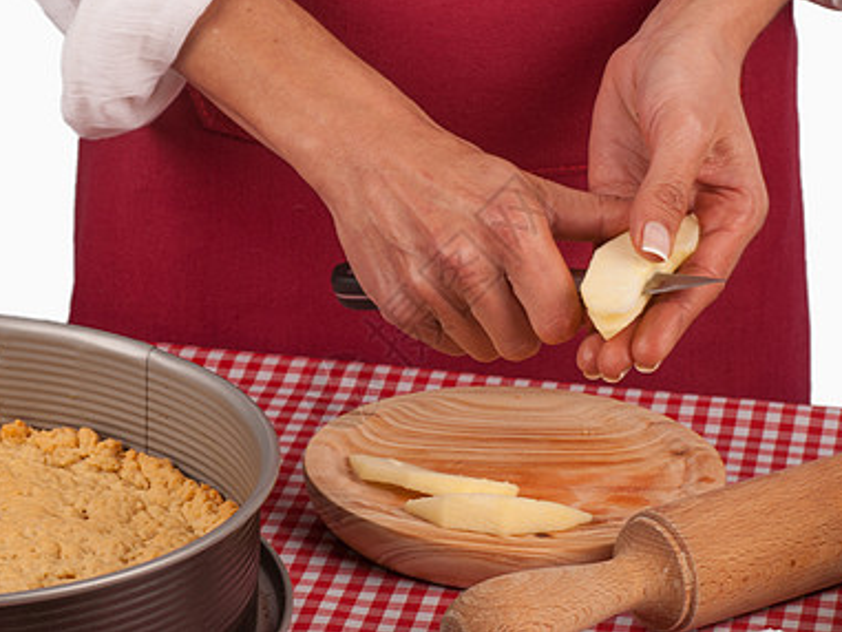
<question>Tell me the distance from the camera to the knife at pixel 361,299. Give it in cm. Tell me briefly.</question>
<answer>110.5 cm from the camera.</answer>
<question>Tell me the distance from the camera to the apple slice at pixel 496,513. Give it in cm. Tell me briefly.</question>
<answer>101.6 cm from the camera.</answer>
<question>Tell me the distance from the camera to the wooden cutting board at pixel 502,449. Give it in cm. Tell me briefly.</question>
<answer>109.4 cm from the camera.</answer>
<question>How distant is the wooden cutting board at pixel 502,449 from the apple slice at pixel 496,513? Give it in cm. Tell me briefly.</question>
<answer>Around 8.1 cm, point to point.</answer>
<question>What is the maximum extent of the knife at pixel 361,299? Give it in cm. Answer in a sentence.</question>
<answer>It measures roughly 17.2 cm.</answer>
